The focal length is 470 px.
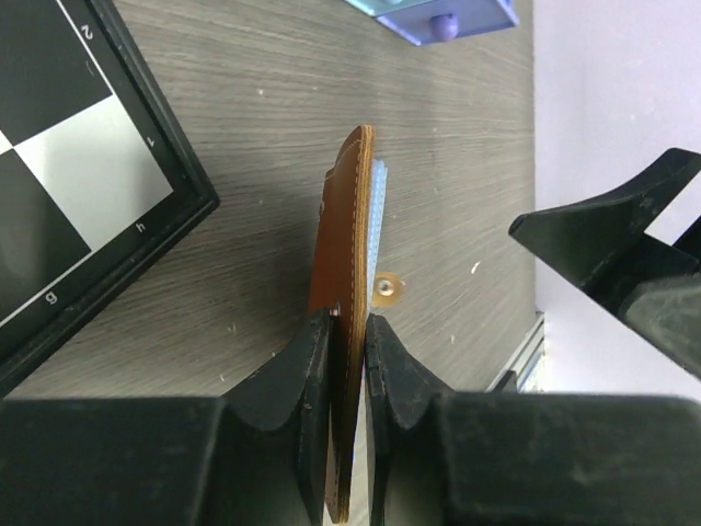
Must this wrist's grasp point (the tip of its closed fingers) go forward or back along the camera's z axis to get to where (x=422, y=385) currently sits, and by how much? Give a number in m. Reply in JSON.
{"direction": "back", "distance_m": 0.062}

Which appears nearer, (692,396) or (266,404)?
(266,404)

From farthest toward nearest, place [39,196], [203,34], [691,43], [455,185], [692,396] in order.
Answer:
[692,396] → [691,43] → [455,185] → [203,34] → [39,196]

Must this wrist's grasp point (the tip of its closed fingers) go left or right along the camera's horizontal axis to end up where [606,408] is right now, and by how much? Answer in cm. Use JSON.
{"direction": "right", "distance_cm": 2.0}

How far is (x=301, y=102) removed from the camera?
25.5 cm

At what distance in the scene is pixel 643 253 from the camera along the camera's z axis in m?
0.273

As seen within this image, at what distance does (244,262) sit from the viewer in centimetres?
22.5

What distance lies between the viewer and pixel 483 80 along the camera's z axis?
19.71 inches

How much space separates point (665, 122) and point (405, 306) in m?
0.517

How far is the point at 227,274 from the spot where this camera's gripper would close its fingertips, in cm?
8.7

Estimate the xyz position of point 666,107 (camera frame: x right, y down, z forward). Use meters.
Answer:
(0.426, -0.209, 0.628)

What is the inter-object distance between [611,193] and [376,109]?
0.514 ft

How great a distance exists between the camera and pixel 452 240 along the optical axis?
0.446 metres

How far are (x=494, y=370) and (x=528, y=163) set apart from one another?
304 millimetres

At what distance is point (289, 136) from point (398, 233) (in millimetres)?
132

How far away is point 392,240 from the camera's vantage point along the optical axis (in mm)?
347

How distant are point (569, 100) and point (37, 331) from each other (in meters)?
0.734

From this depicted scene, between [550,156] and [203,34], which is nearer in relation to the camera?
[203,34]

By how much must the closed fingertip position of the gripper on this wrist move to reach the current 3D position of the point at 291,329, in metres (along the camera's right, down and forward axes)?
(-0.029, 0.017, 0.106)

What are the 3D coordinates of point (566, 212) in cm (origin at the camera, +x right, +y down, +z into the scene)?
(11.9, -2.8, 25.9)

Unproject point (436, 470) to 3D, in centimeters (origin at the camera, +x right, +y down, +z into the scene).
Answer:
(0.6, 1.5, 3.4)

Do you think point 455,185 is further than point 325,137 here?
Yes

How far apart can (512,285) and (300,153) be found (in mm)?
451

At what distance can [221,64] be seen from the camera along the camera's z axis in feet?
0.685

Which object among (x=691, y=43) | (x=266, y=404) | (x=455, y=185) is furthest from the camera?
(x=691, y=43)

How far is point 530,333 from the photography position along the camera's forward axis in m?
0.720

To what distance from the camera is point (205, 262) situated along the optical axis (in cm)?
20.6
